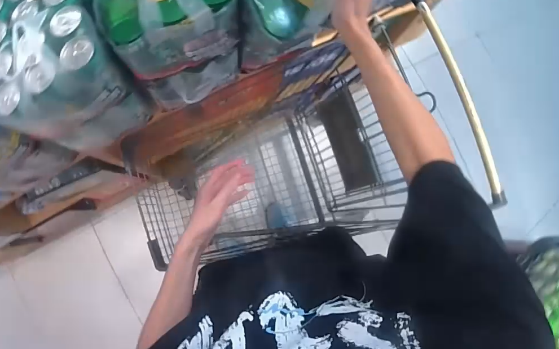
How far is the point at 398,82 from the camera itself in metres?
0.41

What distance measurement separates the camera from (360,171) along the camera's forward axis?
927 mm

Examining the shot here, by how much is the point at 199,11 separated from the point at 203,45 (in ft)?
0.30

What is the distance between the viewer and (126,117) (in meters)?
0.62

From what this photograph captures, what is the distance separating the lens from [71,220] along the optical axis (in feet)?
4.20

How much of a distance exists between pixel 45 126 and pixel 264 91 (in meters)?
0.62

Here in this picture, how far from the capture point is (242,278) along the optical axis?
56.4 centimetres

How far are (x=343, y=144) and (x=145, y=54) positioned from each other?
2.033 feet

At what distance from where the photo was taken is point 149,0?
15.74 inches

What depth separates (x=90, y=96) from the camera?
0.47 metres

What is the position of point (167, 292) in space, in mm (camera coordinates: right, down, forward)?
(-160, 174, 463)

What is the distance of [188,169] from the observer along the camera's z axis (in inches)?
46.88

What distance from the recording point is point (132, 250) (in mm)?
1374

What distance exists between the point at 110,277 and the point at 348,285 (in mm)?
1196

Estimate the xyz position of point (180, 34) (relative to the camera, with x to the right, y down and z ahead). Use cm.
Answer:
(-13.6, -19.6, 44.1)

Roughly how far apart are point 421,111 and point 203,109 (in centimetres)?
64.1

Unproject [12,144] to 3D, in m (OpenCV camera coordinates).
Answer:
(-0.449, -0.048, 0.454)
